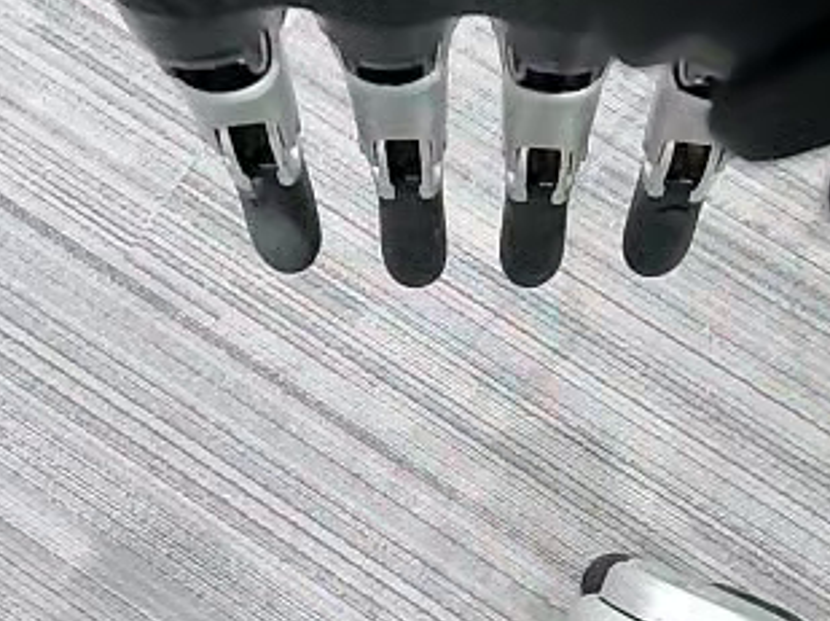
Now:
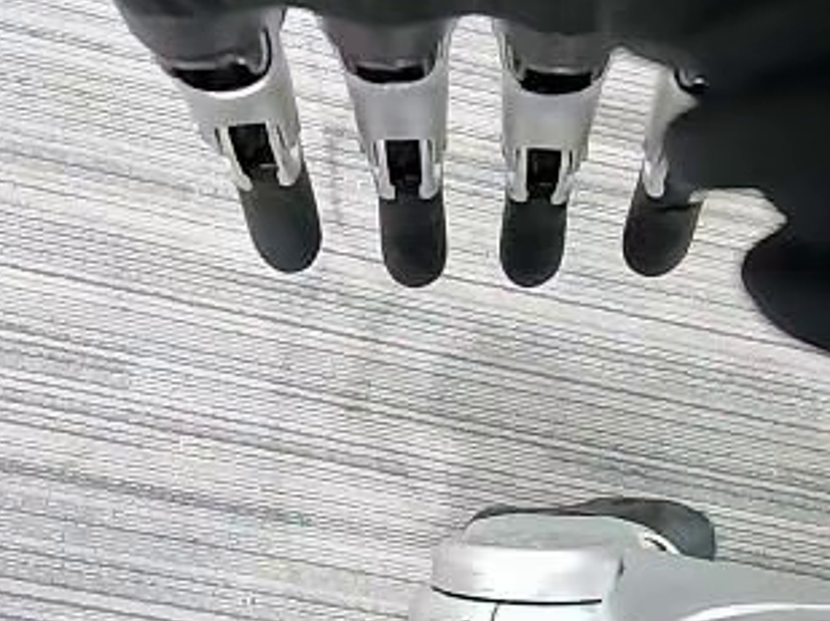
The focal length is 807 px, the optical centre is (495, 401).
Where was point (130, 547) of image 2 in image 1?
[302, 458]
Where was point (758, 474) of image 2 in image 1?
out of view
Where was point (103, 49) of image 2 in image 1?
hidden
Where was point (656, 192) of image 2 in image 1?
on the gripper
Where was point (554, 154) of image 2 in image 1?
on the gripper
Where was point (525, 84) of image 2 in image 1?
on the gripper
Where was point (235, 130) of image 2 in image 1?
on the gripper
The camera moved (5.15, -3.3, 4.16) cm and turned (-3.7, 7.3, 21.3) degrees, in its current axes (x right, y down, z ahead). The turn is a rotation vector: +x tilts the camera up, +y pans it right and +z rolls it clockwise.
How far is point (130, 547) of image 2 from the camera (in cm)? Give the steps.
Same point in image 1: (302, 458)
Lens distortion: small
Corrected for the turn = (302, 458) rotated by (3.7, -7.3, -21.3) degrees = (219, 496)
Disparity in x = 219 - 130 = 89 px
Pixels from centre = 219 - 495 = -276 px
Depth = (focal length * move right - pixels from centre * move ahead) / disparity = (807 * 5.15 - (-276) * 4.16) / 89 = (4156.05 - (-1148.16)) / 89 = 5304.21 / 89 = 59.6 cm
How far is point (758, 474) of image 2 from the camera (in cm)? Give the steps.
Same point in image 1: out of view, so can't triangulate
Depth by eye: about 63.6 cm
